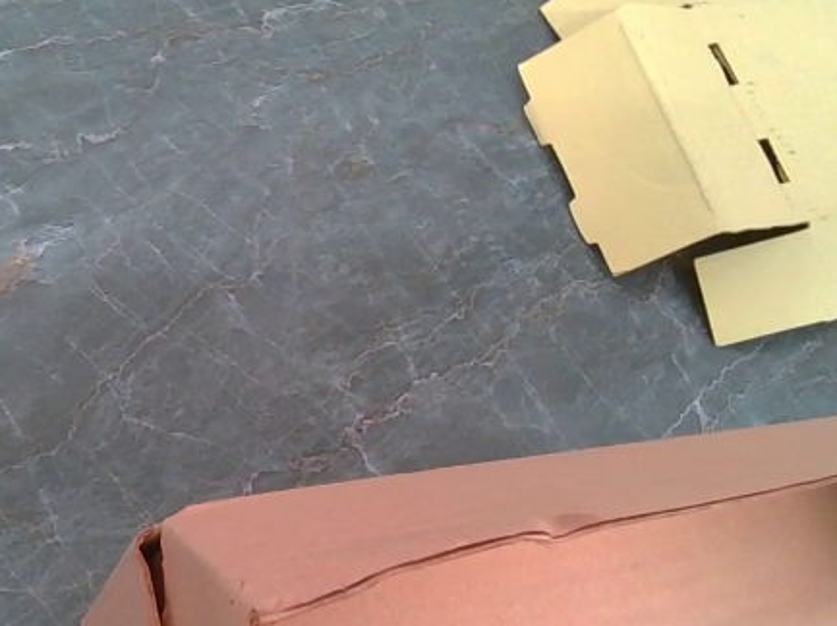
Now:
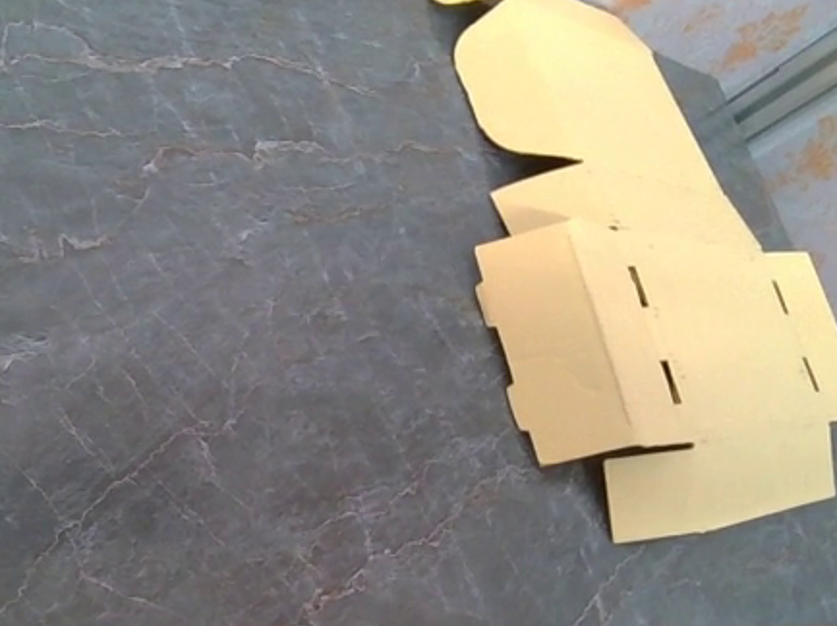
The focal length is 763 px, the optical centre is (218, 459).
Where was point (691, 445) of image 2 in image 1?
[805, 225]
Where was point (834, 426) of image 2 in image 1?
out of view
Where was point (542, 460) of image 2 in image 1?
[614, 270]
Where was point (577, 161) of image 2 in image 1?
out of view
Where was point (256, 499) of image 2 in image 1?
[288, 339]
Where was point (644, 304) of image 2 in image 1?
[732, 81]
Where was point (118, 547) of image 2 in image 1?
[156, 392]
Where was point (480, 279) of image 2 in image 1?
[527, 97]
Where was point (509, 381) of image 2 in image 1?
[571, 197]
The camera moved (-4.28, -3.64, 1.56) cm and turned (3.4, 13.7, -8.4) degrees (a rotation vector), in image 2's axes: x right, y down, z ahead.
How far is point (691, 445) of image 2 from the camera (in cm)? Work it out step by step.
In image 1: (805, 225)
Lens distortion: small
Corrected for the turn = (805, 225) rotated by (-3.4, -13.7, 8.4) degrees = (571, 364)
Shift in x = 571 - 691 = -120 px
Pixels from centre = 571 - 218 = 353 px
Depth = (focal length * move right - pixels from centre * move ahead) / shift = (763 * (-4.28) - 353 * 1.56) / (-120) = (-3265.64 - 550.68) / (-120) = -3816.32 / (-120) = 31.8 cm
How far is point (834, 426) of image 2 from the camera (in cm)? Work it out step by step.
In image 1: out of view, so can't triangulate
Depth by eye ≈ 47.2 cm
